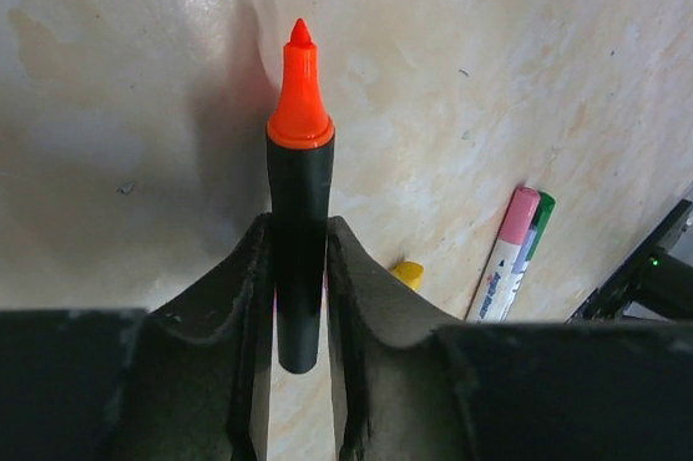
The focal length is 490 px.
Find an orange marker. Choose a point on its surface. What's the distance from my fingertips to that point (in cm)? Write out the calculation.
Where the fingertips would meet: pixel (303, 229), depth ≈ 14.9 cm
Orange marker: pixel (302, 197), depth ≈ 11.7 cm
Forward = object depth - fingertip depth = 11.7 - 14.9 = -3.2 cm
Right of the fingertips ≈ -0.1 cm
Down from the fingertips ≈ -1.2 cm
Straight-line distance = sqrt(forward^2 + right^2 + down^2) = sqrt((-3.2)^2 + (-0.1)^2 + (-1.2)^2) = 3.4 cm
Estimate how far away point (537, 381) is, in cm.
3.2
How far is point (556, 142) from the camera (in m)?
0.263
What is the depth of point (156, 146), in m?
0.117
